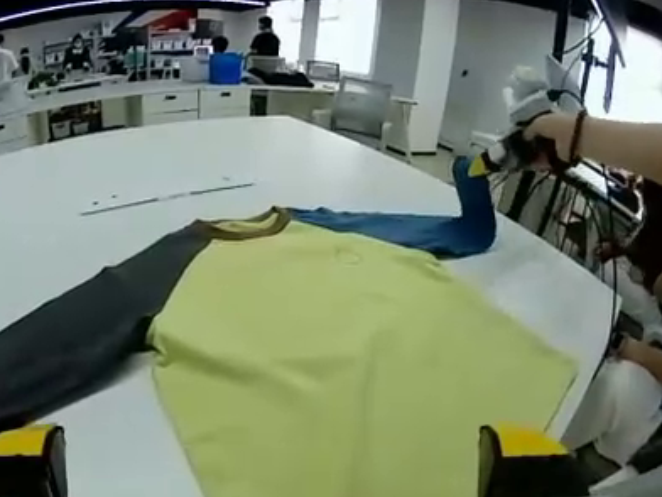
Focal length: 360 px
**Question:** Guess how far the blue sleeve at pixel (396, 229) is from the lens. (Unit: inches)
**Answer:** 19.9 in

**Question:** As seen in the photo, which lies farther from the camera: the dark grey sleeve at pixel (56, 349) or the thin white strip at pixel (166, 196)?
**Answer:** The thin white strip

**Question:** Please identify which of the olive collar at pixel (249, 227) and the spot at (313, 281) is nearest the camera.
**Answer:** The spot at (313, 281)

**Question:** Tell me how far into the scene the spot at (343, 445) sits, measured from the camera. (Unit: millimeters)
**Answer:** 213 mm

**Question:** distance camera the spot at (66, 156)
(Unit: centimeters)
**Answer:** 65.9 cm

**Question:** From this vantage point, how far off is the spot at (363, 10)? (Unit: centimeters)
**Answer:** 480.6 cm

